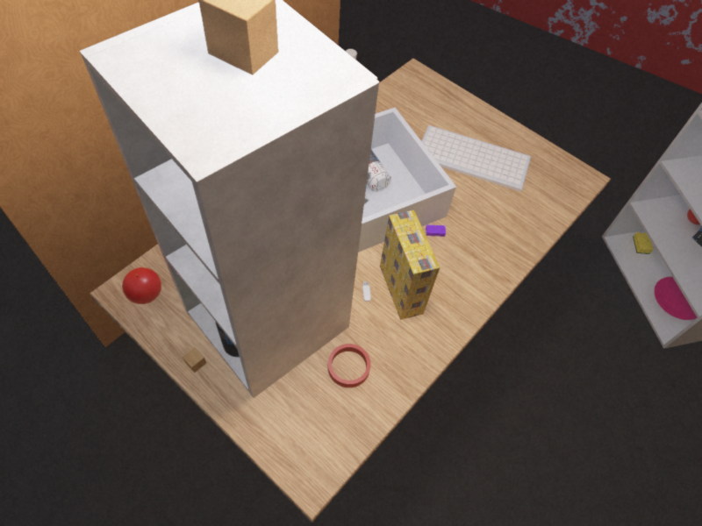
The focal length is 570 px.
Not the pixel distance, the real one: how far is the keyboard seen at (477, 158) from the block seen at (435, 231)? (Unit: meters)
The distance is about 0.28 m.
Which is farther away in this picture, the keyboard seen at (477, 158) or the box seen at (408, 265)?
The keyboard is further away.
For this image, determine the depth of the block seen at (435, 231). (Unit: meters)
The block seen at (435, 231) sits about 1.44 m away.
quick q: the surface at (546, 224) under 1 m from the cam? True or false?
False
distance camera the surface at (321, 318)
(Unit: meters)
Depth: 1.15 m.
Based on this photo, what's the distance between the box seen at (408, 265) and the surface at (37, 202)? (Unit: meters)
Best guess: 0.97 m.
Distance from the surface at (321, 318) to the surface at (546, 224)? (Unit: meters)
Around 0.70 m.
